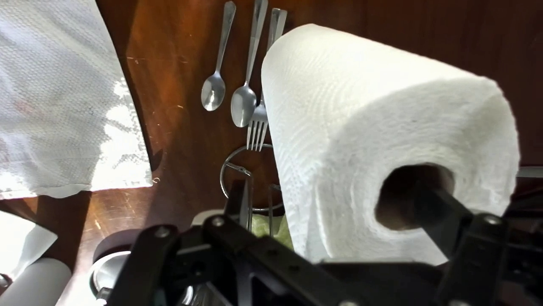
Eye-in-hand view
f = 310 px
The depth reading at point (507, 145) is 142 millimetres.
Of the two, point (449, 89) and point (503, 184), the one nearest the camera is point (449, 89).
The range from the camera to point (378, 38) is 389 millimetres.
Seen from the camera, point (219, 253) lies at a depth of 113 millimetres.
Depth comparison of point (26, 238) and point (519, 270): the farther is point (26, 238).
